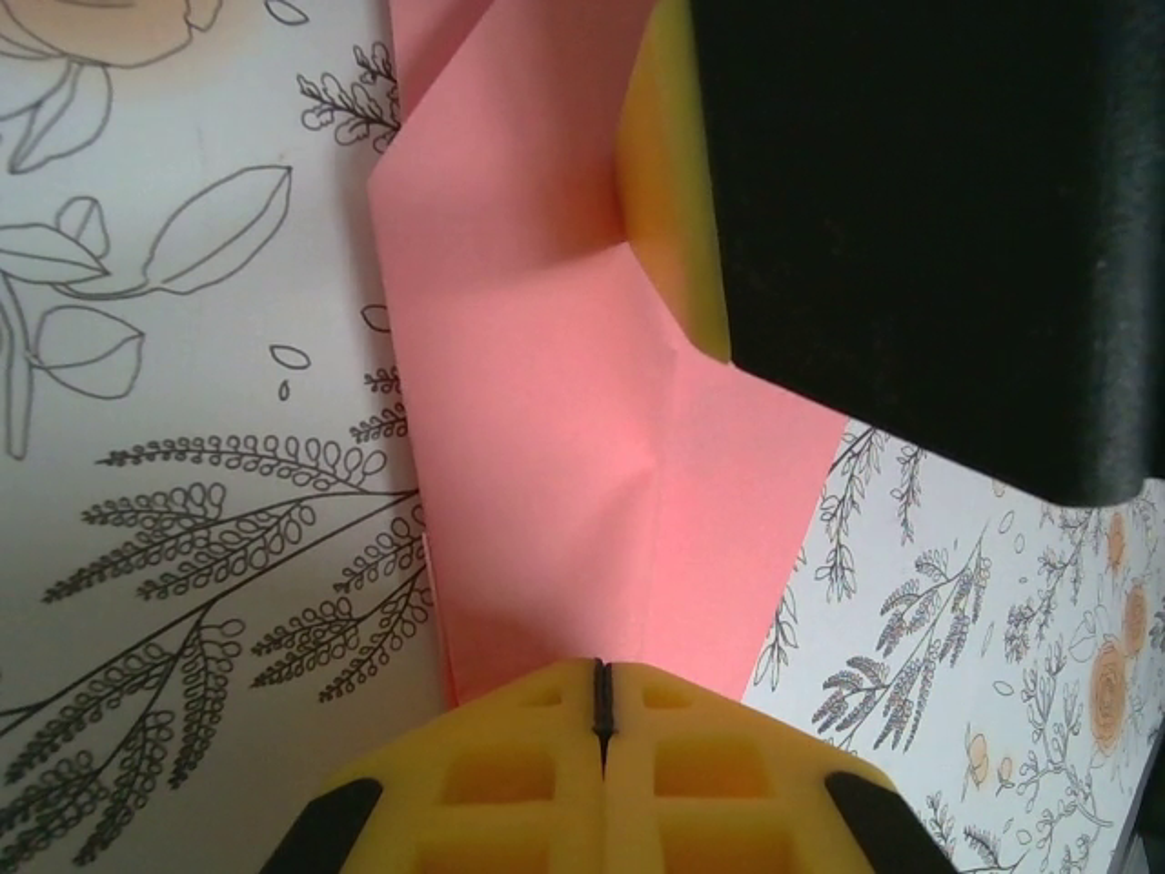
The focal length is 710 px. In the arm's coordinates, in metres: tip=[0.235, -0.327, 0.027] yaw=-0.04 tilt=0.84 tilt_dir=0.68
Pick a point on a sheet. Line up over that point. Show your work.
Sheet: at (548, 457)
Where the gripper would land: (548, 678)
Gap right in the image ≈ -0.004 m
Gap up in the image ≈ 0.032 m
Image right, in the arm's axes = (cos(yaw), sin(yaw)) = (cos(-0.04), sin(-0.04)) = (0.999, -0.040)
Image up, in the arm's axes = (-sin(yaw), cos(yaw)) = (0.040, 0.999)
Move = gap right × image right + gap up × image up = -0.004 × (0.999, -0.040) + 0.032 × (0.040, 0.999) = (-0.003, 0.032) m
Target = tip + move = (0.235, -0.327) + (-0.003, 0.032) = (0.232, -0.295) m
Length of the move = √((-0.003)² + 0.032²) = 0.032 m
Already lined up (within 0.02 m)? 0.032 ≥ 0.02, so no
